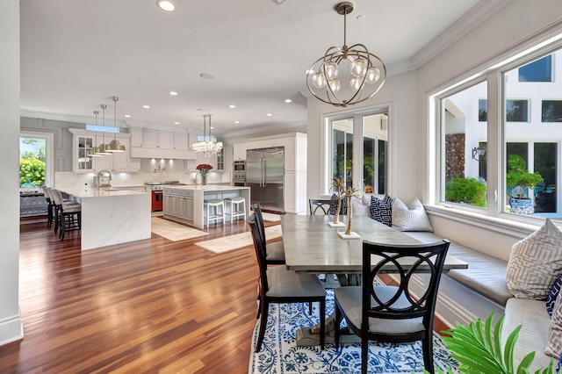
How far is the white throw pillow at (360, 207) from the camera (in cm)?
355.5
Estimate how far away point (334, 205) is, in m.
3.50
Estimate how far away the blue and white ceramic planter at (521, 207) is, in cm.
227.0
